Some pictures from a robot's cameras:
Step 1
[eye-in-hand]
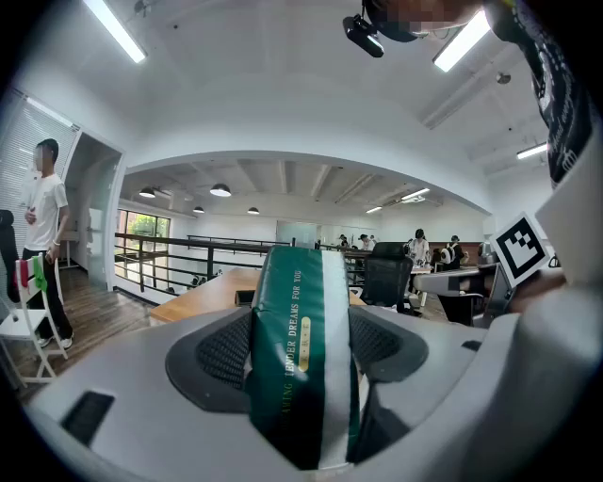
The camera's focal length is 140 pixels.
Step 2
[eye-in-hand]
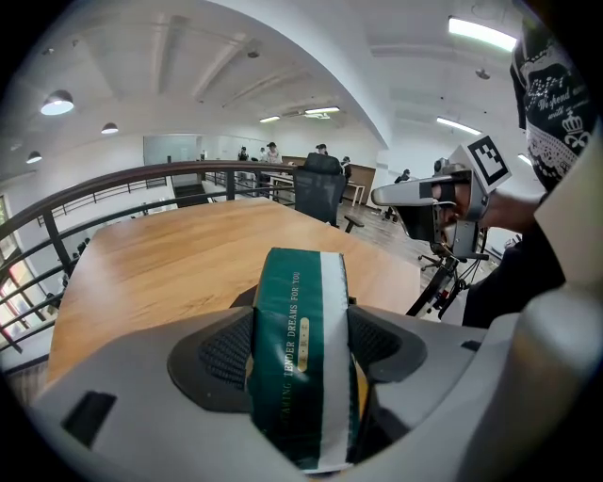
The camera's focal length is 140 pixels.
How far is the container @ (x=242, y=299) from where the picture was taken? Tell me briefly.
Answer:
The container @ (x=242, y=299) sits about 24 centimetres away.
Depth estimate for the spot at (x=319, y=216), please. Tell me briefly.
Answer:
140 centimetres from the camera.
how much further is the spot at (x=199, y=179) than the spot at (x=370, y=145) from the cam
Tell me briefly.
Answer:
The spot at (x=199, y=179) sits 104 centimetres further back.
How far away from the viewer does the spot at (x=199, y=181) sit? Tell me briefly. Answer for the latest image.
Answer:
Roughly 507 centimetres from the viewpoint.
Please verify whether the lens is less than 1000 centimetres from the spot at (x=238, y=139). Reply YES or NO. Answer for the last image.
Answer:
YES
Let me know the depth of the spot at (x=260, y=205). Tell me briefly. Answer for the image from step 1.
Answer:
657 centimetres from the camera.
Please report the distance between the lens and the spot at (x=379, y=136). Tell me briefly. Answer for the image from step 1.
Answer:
Estimated at 168 centimetres.
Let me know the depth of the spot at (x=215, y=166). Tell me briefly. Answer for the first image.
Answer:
Roughly 440 centimetres.
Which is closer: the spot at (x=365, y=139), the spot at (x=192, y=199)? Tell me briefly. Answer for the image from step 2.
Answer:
the spot at (x=192, y=199)
